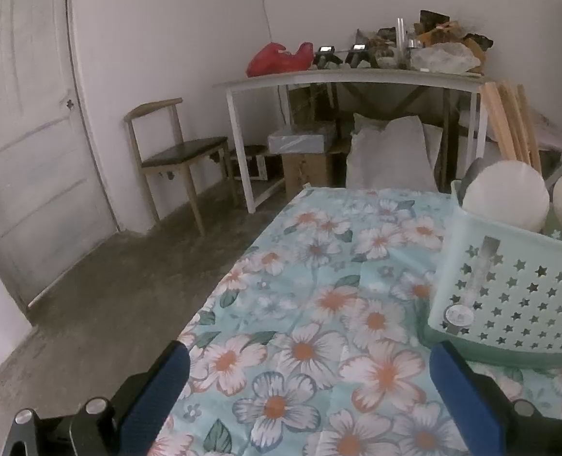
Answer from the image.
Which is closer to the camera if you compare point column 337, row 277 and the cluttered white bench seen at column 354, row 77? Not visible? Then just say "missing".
Point column 337, row 277
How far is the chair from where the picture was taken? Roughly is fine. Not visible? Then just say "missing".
141 cm
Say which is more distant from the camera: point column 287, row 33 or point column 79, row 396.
Point column 287, row 33
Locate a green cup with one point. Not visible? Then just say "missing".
missing
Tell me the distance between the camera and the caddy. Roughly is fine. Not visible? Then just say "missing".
16 cm
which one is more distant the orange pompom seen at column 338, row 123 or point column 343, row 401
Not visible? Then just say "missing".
missing
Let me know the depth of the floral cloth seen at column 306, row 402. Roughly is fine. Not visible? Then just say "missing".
20 cm
